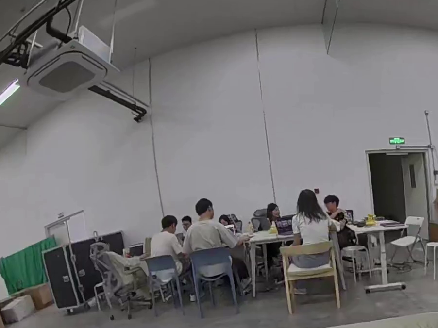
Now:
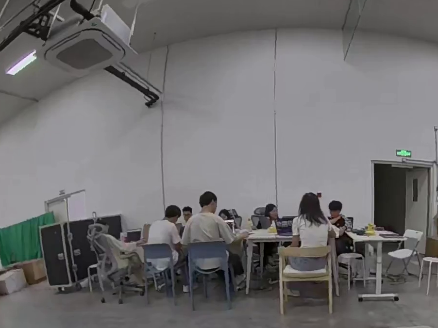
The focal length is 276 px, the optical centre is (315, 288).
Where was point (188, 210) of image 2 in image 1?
[187, 219]
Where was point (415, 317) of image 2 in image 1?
[423, 303]
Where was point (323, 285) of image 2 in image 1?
[329, 280]
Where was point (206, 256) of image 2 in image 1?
[209, 264]
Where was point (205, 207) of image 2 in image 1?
[203, 215]
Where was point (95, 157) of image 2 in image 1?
[90, 177]
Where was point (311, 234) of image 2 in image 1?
[312, 230]
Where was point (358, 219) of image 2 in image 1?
[357, 211]
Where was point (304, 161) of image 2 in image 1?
[298, 159]
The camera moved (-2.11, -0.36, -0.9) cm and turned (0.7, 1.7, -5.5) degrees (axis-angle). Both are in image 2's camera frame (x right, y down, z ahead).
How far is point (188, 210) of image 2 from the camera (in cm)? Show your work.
Same point in image 1: (187, 219)
Lens distortion: too large to triangulate
Depth: about 496.1 cm
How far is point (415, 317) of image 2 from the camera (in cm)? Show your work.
Same point in image 1: (423, 303)
Lens distortion: too large to triangulate
Depth: about 277.1 cm
